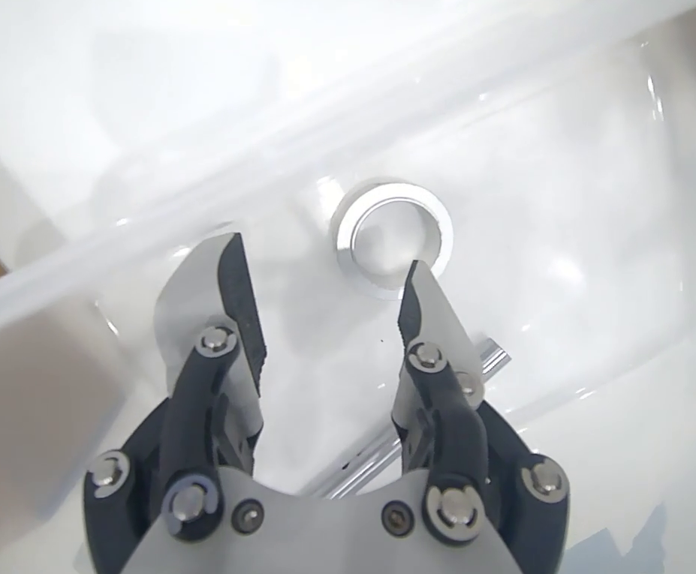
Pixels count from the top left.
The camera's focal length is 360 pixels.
| depth reading for the point at (572,240) | 185 millimetres. |
| measured depth of the point at (263,188) | 149 millimetres. |
| depth of the point at (564,464) | 234 millimetres. |
| depth to the point at (341,7) | 131 millimetres. |
| closer to camera (the point at (514,247) vs the point at (391,125)) | The point at (391,125). |
| depth to the point at (498,233) | 177 millimetres. |
| Euclidean the point at (341,7)–the point at (263,188) | 77 millimetres. |
